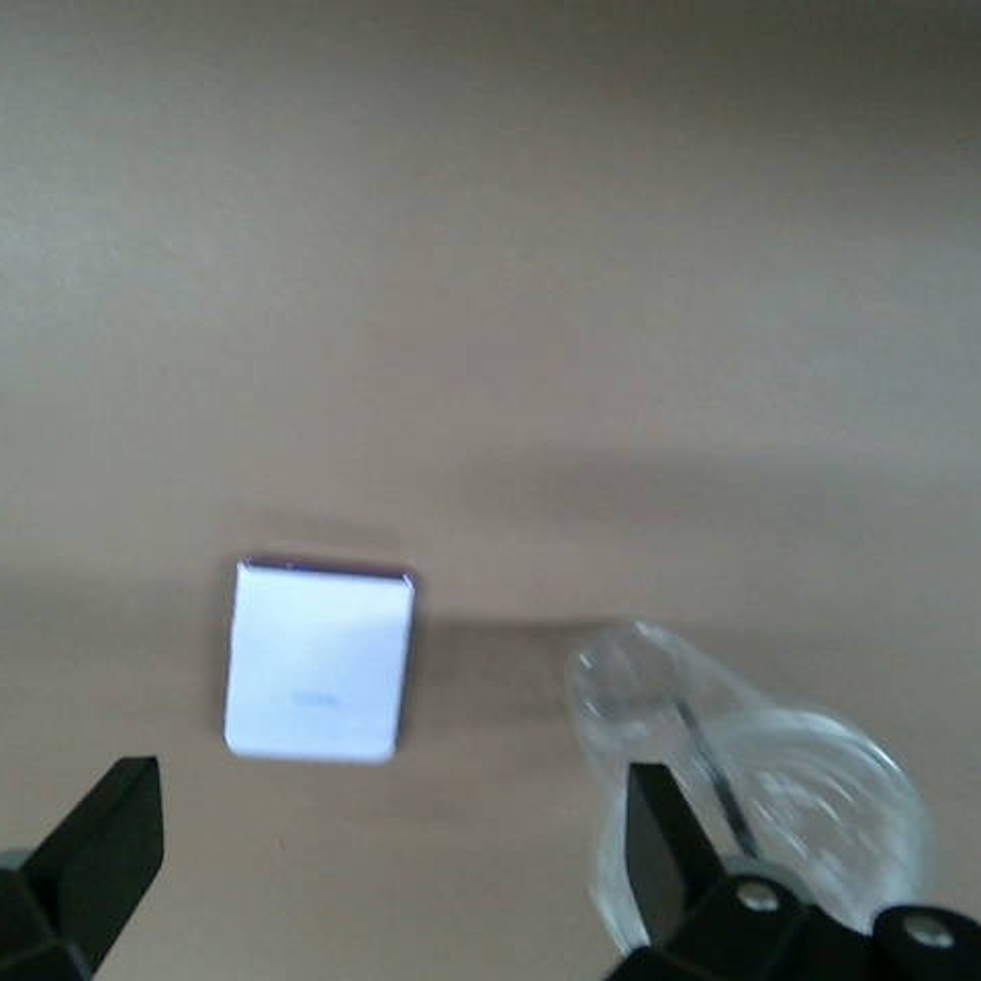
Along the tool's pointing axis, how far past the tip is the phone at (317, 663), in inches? 7.1
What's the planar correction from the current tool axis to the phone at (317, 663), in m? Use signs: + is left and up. [0.048, -0.036]
